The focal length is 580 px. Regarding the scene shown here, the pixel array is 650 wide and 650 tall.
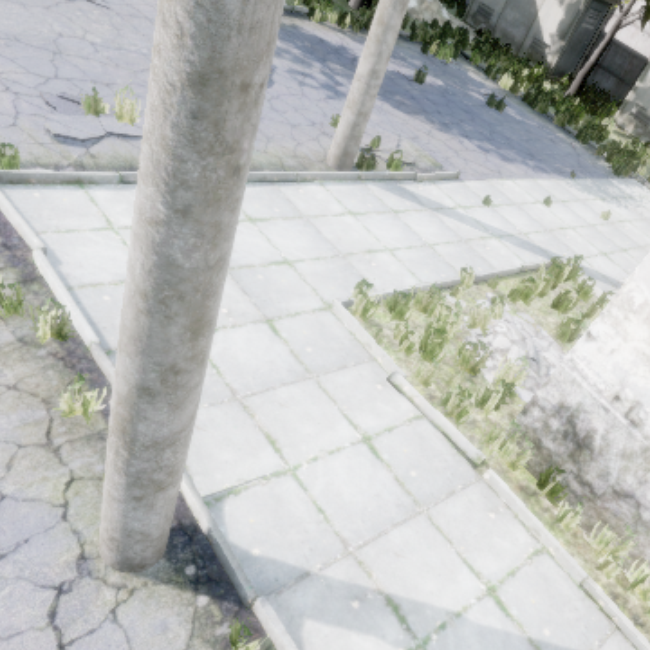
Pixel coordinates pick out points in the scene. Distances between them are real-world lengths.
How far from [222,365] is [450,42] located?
68.8 feet

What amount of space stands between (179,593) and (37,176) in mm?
5733

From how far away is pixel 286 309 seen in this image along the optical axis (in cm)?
750

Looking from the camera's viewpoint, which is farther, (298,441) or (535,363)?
(535,363)

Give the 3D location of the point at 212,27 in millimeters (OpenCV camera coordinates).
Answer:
(-364, -965, 2143)

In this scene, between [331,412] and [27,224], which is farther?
[27,224]

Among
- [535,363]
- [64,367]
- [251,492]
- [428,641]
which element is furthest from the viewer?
[535,363]

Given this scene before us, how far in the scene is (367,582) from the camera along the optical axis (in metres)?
4.80

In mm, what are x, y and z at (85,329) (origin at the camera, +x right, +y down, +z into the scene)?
(-2337, 99, 5957)

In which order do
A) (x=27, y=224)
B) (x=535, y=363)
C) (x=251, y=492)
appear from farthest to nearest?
(x=535, y=363) → (x=27, y=224) → (x=251, y=492)

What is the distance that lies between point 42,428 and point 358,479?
2.90 metres

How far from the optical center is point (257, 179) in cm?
984

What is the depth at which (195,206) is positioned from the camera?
253 centimetres

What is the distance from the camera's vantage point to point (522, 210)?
515 inches

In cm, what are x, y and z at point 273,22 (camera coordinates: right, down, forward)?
(-17, -103, 224)

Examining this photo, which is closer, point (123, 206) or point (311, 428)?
point (311, 428)

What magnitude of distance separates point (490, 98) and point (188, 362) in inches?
713

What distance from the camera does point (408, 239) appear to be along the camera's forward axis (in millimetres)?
10137

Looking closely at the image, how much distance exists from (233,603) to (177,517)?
0.89 m

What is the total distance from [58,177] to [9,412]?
3.88 meters

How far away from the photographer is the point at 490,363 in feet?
26.3

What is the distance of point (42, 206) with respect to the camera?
24.7ft

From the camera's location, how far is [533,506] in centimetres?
613
